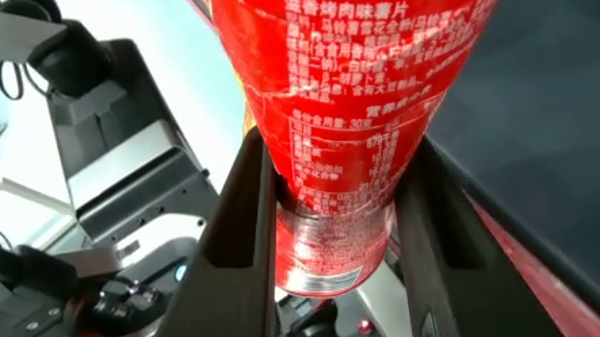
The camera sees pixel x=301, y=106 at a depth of 3 inches.
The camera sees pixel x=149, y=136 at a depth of 21 inches.
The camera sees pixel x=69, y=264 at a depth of 16 inches.
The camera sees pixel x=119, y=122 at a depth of 22 inches.
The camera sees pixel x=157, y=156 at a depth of 20 inches.
